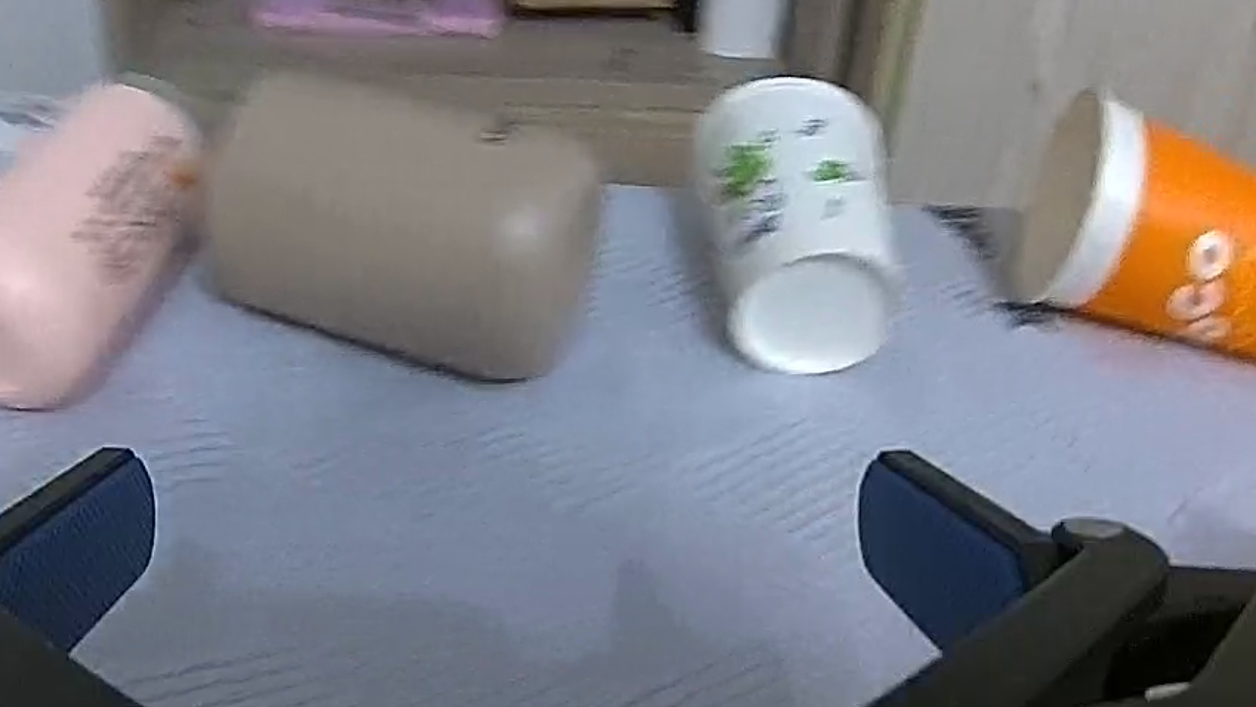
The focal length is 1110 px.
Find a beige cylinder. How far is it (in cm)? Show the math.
Pixel: (426, 232)
Edges: (370, 344), (430, 106)
Size in the image = √((430 - 370)² + (344 - 106)²) = 245 px
Physical size ≈ 7.2 cm
Depth = focal length × physical size / size in the image = 1110 × 7.2 / 245 = 32.6 cm
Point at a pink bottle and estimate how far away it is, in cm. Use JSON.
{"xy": [56, 259], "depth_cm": 28.5}
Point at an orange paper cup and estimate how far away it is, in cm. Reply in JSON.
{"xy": [1150, 232], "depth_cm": 32.8}
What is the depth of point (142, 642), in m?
0.235
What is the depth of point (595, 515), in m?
0.285
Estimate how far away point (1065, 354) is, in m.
0.355
